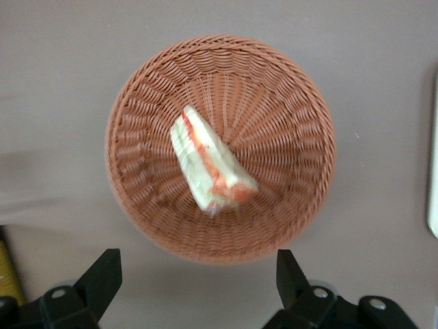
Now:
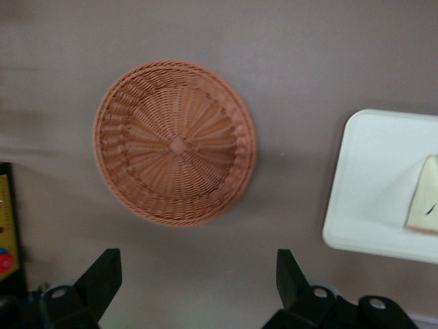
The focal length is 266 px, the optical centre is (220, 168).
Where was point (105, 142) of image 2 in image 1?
[124, 170]
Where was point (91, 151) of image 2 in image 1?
[105, 187]
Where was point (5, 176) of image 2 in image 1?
[1, 243]
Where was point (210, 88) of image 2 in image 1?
[253, 66]
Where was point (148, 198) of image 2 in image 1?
[193, 232]
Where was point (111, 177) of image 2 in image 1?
[142, 214]
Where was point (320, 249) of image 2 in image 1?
[428, 247]
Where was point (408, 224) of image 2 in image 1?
out of view
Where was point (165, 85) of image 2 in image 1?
[188, 78]
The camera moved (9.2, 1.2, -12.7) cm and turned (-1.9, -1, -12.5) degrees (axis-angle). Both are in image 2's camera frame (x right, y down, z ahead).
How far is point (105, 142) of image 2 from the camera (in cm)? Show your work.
Same point in image 1: (124, 170)
Lens distortion: small
With the camera's turn undone = (124, 170) rotated by (1.9, 1, 12.5) degrees = (132, 141)
Shift in x = 132 − 105 = 27 px
Pixels from centre = 132 − 220 = -88 px
Depth = (focal length × move right − pixels from centre × move ahead) ÷ shift = (266 × 9.2 − (-88) × (-12.7)) ÷ 27 = (2447.2 − 1117.6) ÷ 27 = 1329.6 ÷ 27 = 49.2 cm
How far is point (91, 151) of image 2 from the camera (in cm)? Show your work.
Same point in image 1: (105, 187)
Lens distortion: small
With the camera's turn undone = (105, 187) rotated by (1.9, 1, 12.5) degrees = (110, 153)
Shift in x = 110 − 91 = 19 px
Pixels from centre = 110 − 220 = -110 px
Depth = (focal length × move right − pixels from centre × move ahead) ÷ shift = (266 × 9.2 − (-110) × (-12.7)) ÷ 19 = (2447.2 − 1397) ÷ 19 = 1050.2 ÷ 19 = 55.3 cm
